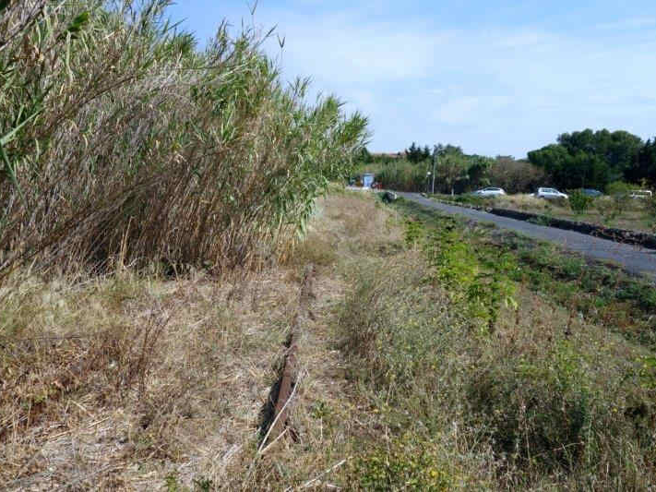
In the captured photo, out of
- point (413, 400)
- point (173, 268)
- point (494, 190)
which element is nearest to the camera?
point (413, 400)

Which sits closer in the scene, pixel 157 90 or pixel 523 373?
pixel 523 373

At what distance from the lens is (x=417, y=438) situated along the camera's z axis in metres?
3.14

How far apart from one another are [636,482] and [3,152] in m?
3.15

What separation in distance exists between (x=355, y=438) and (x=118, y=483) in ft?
4.29

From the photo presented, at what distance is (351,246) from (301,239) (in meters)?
3.10

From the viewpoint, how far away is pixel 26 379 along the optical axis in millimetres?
3253

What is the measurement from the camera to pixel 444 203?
44584mm

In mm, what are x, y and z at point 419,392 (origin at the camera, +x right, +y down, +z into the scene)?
(583, 937, 3970)

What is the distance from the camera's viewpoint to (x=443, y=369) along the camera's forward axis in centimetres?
434

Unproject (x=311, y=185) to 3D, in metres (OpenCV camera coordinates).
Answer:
(-0.23, -0.82, 8.38)

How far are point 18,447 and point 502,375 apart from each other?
299 centimetres

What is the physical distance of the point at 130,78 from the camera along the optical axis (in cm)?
421

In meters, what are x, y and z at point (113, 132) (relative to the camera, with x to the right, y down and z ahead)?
(-1.74, -0.92, 5.00)

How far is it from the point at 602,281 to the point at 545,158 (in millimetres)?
72044

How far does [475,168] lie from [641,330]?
227ft

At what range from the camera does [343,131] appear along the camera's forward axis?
30.8 feet

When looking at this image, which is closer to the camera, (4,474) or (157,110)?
(4,474)

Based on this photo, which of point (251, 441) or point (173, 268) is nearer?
point (251, 441)

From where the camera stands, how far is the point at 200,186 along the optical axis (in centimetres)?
676

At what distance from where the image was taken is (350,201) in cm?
2610

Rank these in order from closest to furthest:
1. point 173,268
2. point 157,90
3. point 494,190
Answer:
1. point 157,90
2. point 173,268
3. point 494,190

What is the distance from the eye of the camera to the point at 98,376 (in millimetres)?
3548
